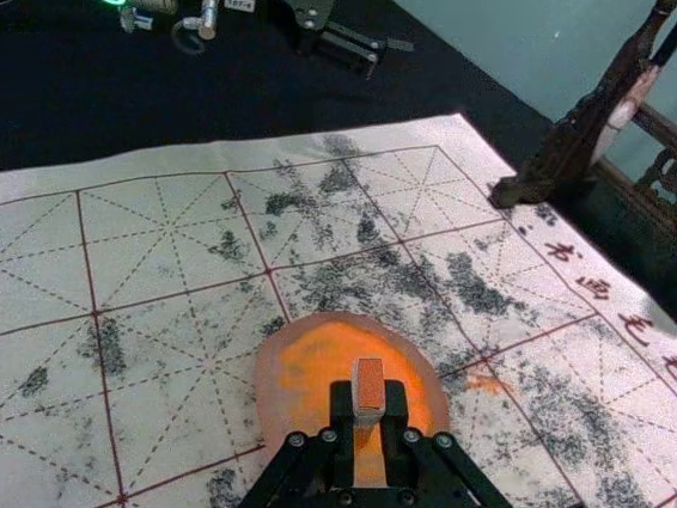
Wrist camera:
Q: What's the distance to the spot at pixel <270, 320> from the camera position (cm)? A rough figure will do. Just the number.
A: 27
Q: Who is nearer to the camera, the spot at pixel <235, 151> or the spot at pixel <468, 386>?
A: spot at pixel <468, 386>
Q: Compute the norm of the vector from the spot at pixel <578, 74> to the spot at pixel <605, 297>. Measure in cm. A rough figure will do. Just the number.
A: 25
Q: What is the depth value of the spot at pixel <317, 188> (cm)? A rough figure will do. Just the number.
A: 36
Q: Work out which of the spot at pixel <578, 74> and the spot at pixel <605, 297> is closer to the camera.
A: spot at pixel <605, 297>
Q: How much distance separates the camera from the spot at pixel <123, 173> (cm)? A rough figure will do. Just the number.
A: 33
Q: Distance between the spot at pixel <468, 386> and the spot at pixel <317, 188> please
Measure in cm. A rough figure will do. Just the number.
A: 18
